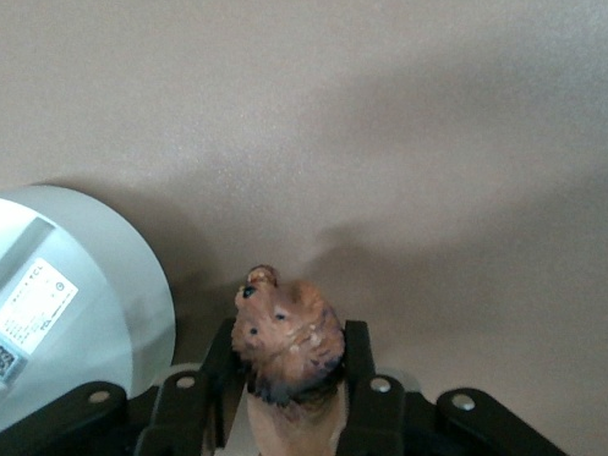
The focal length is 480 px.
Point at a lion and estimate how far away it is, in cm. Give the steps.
Pixel: (286, 361)
Opposite edges: (249, 373), (339, 368)
Apparent size = √((339 - 249)² + (373 - 368)²) = 90 px
Real size ≈ 2.5 cm
Depth = focal length · real size / apparent size = 480 · 2.5 / 90 = 13.3 cm
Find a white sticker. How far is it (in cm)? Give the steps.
Pixel: (21, 312)
Opposite edges: (14, 291), (54, 322)
Apparent size = √((54 - 14)² + (322 - 291)²) = 51 px
Real size ≈ 2.0 cm
Depth = focal length · real size / apparent size = 480 · 2.0 / 51 = 18.8 cm
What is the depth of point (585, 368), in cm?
18.8
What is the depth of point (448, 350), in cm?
19.3
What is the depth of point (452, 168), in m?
0.19
